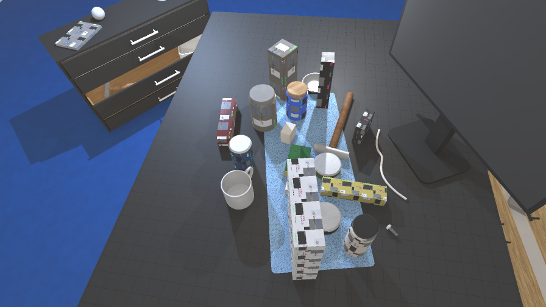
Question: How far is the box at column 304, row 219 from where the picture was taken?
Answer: Approximately 23.8 in

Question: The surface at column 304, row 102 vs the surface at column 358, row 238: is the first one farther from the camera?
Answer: Yes

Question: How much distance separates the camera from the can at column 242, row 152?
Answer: Approximately 34.4 in

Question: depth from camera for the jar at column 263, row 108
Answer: Approximately 37.8 in

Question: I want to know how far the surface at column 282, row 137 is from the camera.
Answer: Approximately 40.1 in

